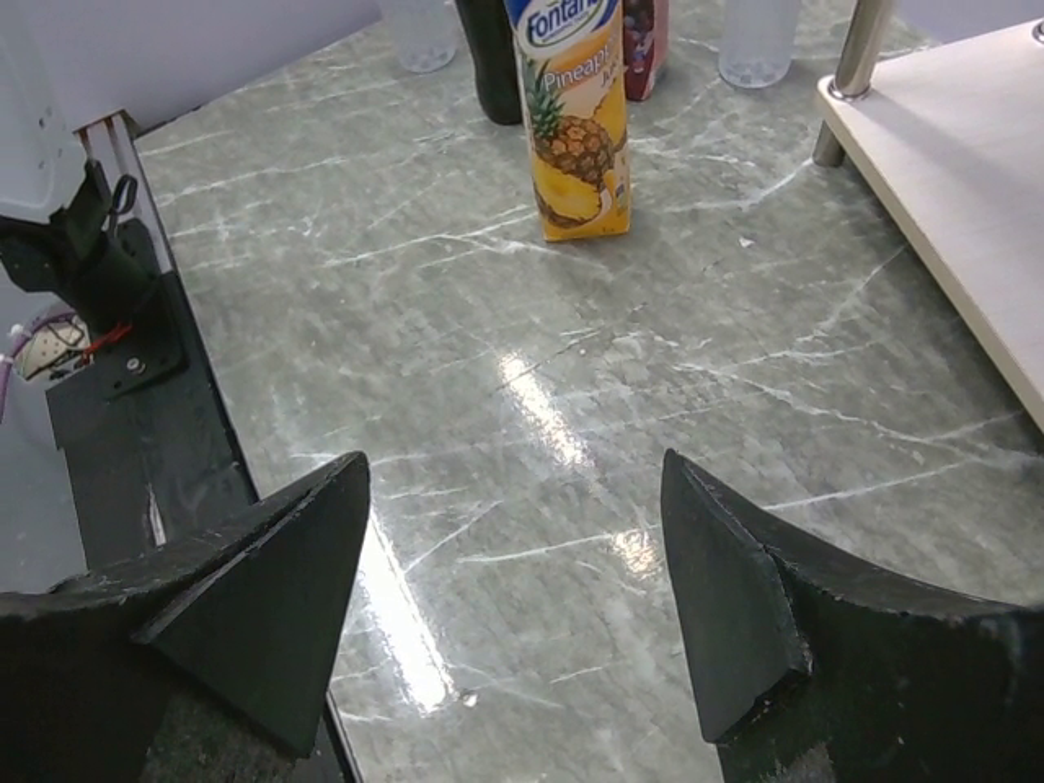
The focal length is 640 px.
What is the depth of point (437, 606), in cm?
40.2
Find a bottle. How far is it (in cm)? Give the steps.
Position in the image: (756, 49)
Edges: (721, 44), (793, 44)
Size in the image = 793 − 721 = 72 px
Real size ≈ 6.1 cm
Depth = focal length × real size / size in the image = 640 × 6.1 / 72 = 54.2 cm
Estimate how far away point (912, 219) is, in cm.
41.5
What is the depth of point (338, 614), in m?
0.13
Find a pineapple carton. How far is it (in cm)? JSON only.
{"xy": [571, 48], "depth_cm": 38.0}
